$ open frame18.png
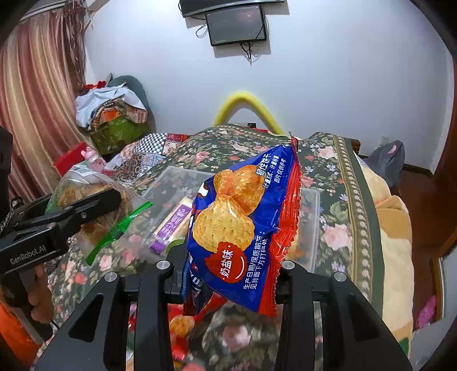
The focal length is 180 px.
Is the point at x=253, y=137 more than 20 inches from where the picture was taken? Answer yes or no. yes
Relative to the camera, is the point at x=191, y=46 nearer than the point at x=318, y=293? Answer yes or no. no
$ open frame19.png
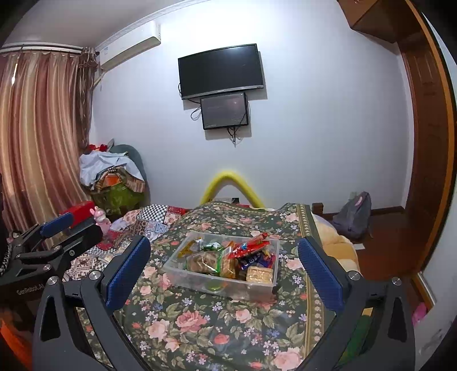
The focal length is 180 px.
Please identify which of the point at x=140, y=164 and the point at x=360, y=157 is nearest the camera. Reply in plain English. The closer one is the point at x=360, y=157.
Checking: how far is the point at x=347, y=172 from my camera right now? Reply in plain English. I'd say 53.9 inches.
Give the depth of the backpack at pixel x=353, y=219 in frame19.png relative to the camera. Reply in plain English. Around 45.3 inches.
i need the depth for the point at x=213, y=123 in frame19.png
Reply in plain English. Maybe 55.5 inches.
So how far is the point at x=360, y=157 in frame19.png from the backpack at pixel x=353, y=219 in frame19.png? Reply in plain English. roughly 24.1 inches
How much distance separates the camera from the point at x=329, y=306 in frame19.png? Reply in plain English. It's roughly 2.5 inches from the lens.
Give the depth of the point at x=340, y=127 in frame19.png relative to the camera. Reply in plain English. That's 49.1 inches.
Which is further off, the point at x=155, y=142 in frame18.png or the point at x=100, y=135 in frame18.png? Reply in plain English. The point at x=100, y=135 in frame18.png, by depth.
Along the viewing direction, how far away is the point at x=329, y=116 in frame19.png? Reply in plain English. Maybe 48.9 inches.
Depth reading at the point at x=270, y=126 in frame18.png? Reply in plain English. Somewhere near 50.9 inches.
